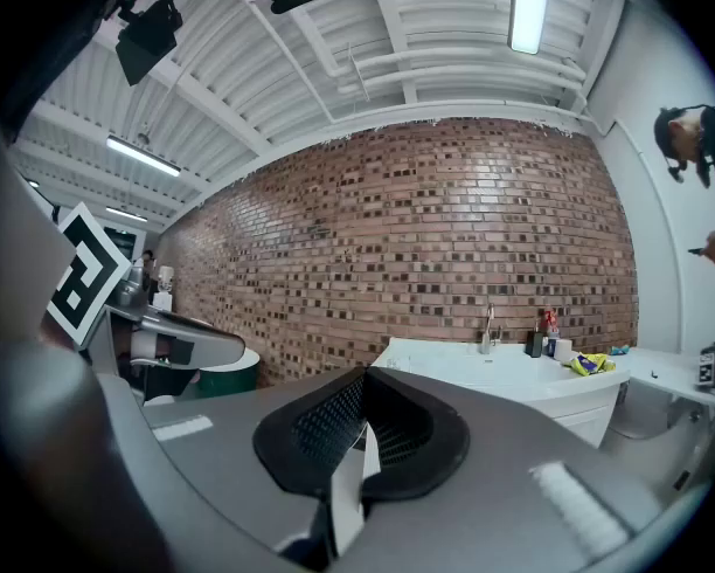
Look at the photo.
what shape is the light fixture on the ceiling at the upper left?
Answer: it's a long, thin rectangle.
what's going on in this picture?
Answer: a gripper with dark, textured fingers is holding something thin and white in a room with a brick wall, a white sink and some bottles beside it.
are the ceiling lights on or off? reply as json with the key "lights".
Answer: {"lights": "on"}
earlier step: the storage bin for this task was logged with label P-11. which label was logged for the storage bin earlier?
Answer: label P-11
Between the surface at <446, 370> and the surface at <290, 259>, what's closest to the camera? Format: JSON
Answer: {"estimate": "surface at <446, 370>"}
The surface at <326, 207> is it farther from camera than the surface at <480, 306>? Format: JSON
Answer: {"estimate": true}
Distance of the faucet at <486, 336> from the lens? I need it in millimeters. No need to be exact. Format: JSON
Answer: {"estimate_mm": 737}
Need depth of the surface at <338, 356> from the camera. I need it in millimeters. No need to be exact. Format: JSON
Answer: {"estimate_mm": 1095}
